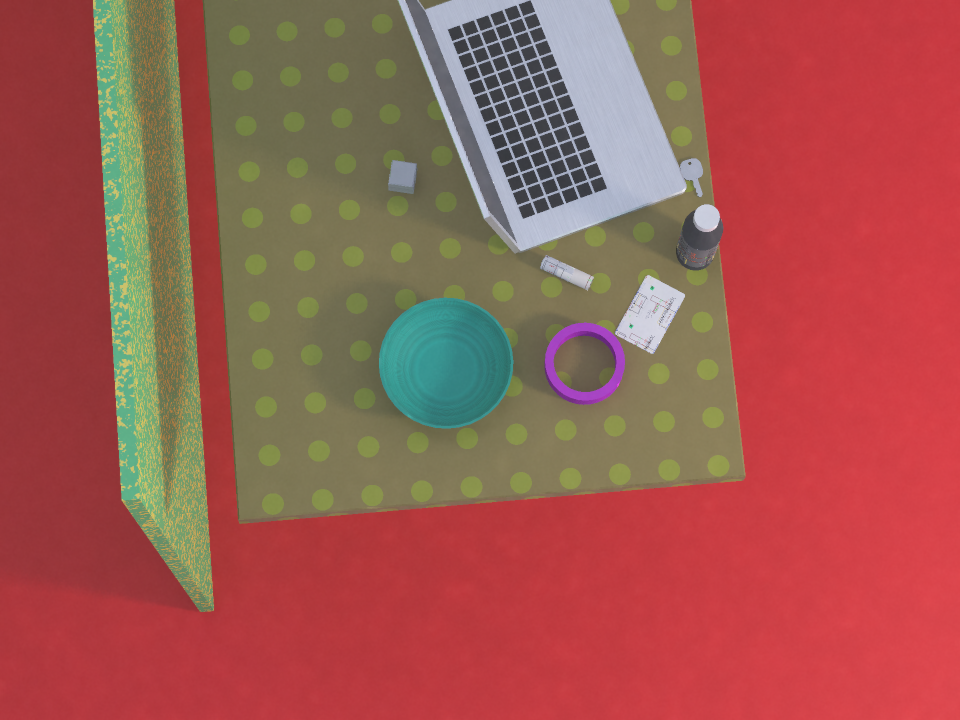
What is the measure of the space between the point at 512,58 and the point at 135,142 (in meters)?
0.479

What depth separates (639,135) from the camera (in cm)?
319.6

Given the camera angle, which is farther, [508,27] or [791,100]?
[791,100]

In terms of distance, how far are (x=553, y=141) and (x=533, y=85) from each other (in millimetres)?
77

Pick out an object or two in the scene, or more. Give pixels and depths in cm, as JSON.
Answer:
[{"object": "key", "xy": [692, 173], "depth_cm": 319.5}, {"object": "laptop", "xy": [545, 113], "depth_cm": 320.2}]

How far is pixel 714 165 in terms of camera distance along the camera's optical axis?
3904 mm

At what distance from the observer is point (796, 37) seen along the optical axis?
12.967 feet

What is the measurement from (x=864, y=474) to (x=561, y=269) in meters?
0.844

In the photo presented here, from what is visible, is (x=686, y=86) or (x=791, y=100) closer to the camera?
(x=686, y=86)

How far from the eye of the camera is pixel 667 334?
10.336ft

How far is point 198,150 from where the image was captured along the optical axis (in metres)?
3.901

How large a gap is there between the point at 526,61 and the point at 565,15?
78 mm

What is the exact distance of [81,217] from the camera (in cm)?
387.5

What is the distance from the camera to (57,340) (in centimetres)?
383.1

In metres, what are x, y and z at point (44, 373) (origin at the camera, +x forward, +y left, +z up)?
(3.819, 0.645, -0.020)

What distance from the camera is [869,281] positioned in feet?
12.677

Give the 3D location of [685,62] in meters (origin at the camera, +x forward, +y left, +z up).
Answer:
(3.232, -0.257, 0.373)

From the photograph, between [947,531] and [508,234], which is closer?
[508,234]
